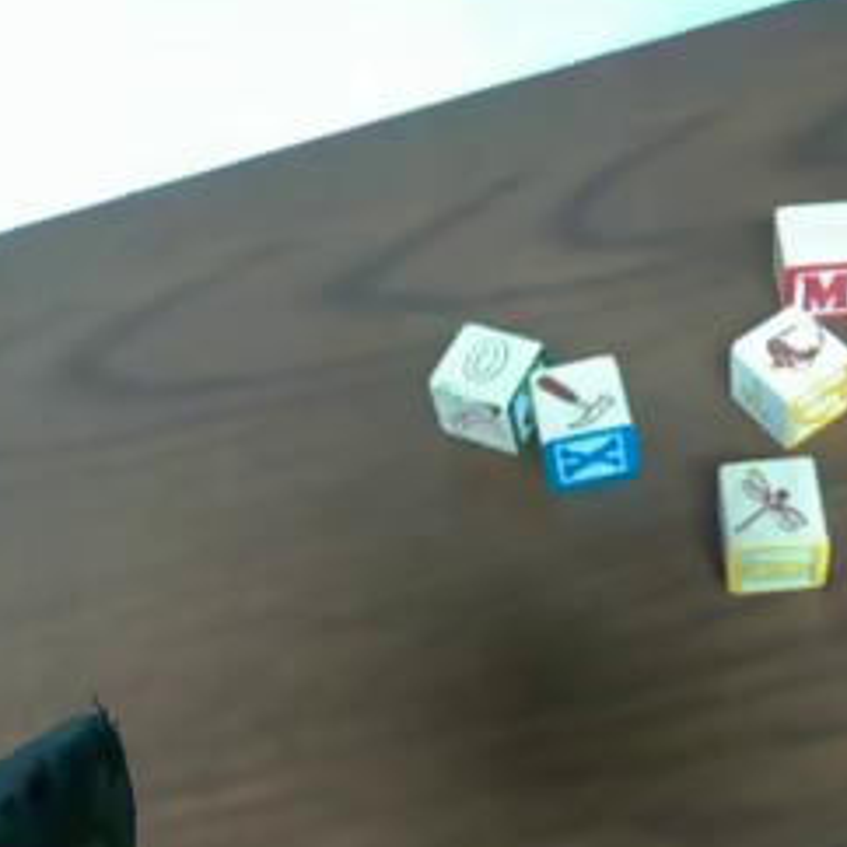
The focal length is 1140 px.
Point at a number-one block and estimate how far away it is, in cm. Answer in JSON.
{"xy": [827, 278], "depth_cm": 40.4}
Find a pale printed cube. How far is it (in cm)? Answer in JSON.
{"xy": [796, 365], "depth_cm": 37.5}
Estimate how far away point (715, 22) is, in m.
0.546
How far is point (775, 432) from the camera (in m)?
0.387
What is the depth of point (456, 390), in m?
0.385
